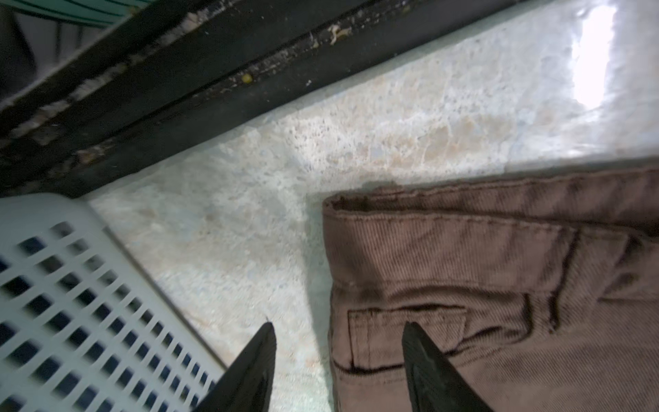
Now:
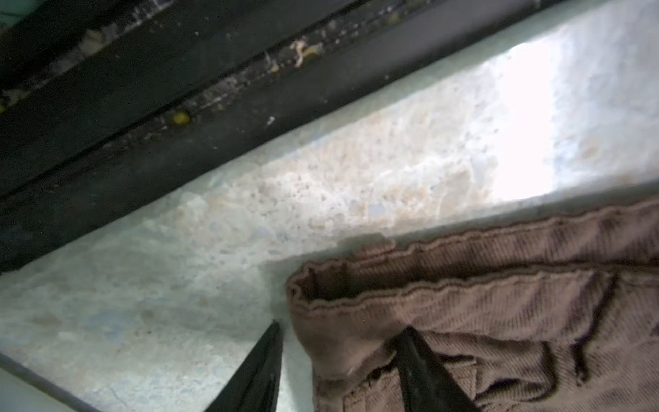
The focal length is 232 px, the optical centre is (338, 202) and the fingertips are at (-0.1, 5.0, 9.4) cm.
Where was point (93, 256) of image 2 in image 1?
[183, 167]
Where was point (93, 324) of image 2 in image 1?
[174, 220]
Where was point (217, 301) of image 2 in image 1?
[257, 214]
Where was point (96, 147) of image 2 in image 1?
[187, 97]
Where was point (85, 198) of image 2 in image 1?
[179, 131]
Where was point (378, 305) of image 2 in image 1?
[382, 217]
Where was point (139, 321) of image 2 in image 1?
[203, 222]
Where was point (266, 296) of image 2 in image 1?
[291, 214]
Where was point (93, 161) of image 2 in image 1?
[184, 107]
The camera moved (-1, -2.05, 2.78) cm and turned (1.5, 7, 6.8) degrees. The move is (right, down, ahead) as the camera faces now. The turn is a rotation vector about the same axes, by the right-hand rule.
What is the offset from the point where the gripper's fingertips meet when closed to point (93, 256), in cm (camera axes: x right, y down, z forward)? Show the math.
In image 1: (183, 167)
Lens distortion: small, but non-square pixels can throw off triangulation
Depth ≈ 7.8 cm
Right of the camera ≈ -8.3 cm
Down from the camera ≈ 1.7 cm
From the fingertips = (right, down, depth) - fingertips = (-8.3, 1.7, 7.8) - (-0.1, 5.0, 9.4) = (-8.2, -3.3, -1.6) cm
Would closing now pinch that exact spot? no
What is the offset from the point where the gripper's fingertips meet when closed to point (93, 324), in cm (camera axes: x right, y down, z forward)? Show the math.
In image 1: (174, 220)
Lens distortion: small, but non-square pixels can throw off triangulation
Depth ≈ 9.2 cm
Right of the camera ≈ -9.8 cm
Down from the camera ≈ 4.5 cm
From the fingertips = (right, down, depth) - fingertips = (-9.8, 4.5, 9.2) - (-0.1, 5.0, 9.4) = (-9.7, -0.5, -0.2) cm
Would closing now pinch that exact spot? no
